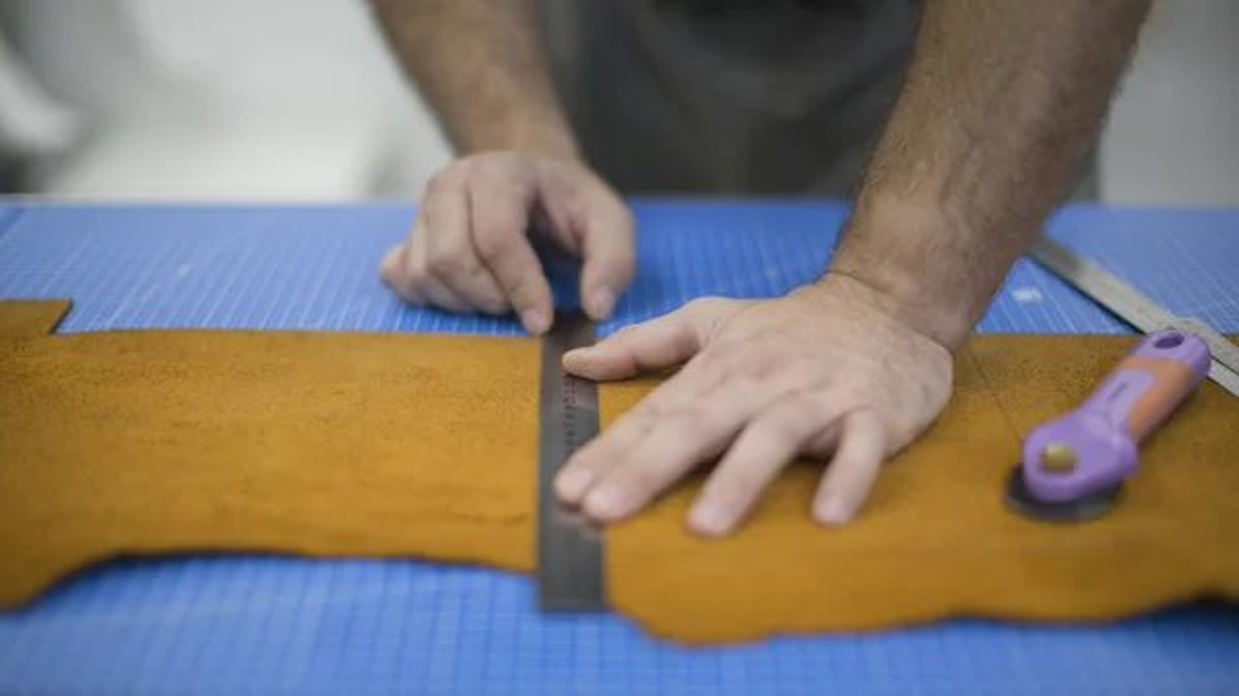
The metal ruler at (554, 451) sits 0.756 meters from the camera.
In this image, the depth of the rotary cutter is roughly 0.708 meters.
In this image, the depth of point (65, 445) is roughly 0.758 meters.
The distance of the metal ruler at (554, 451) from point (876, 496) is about 0.145 meters.
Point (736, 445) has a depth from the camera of 0.713 meters.
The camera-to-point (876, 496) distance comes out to 0.719 meters.
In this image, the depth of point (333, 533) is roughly 0.703 meters.
